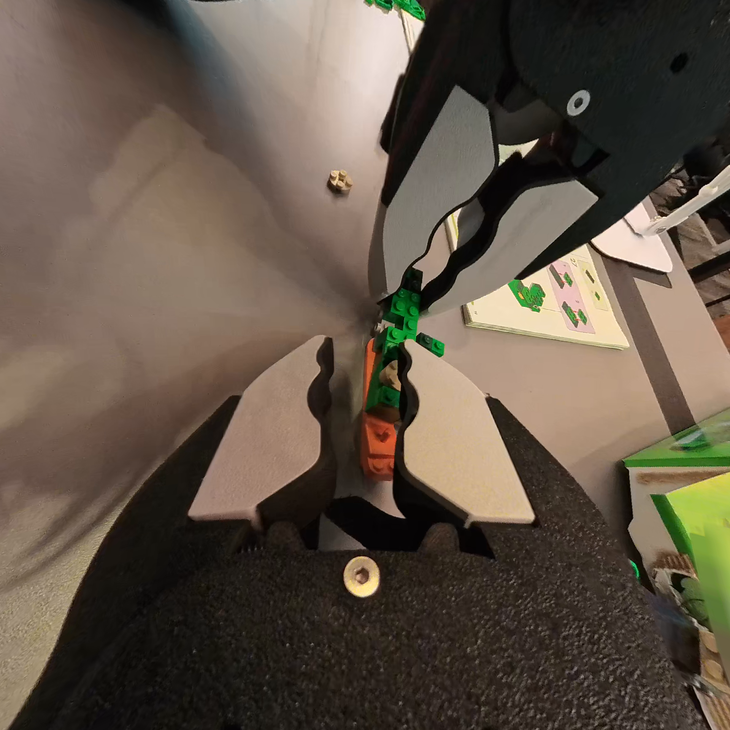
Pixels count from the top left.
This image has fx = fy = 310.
### Estimate how far pixel (414, 19) lies from pixel (581, 76) in the physical scene. Answer in meters.
~0.394 m

### Is pixel (84, 105) or is pixel (406, 644) the farther one from the camera?
Pixel (84, 105)

### How far away from the viewer does pixel (424, 67) sit? Answer in meters.
~0.090 m

### Find the real distance, not the image one, between pixel (84, 105) and pixel (406, 644). Answer in meters.
~0.250 m

### How much farther away does pixel (414, 19) sit than pixel (291, 408)? Answer in meters.
~0.250 m

### Can you see whether pixel (284, 162) or pixel (581, 76) is farther from the camera?
Pixel (284, 162)

### distance from pixel (284, 162) to pixel (291, 408)? Answer in meters.
~0.179 m

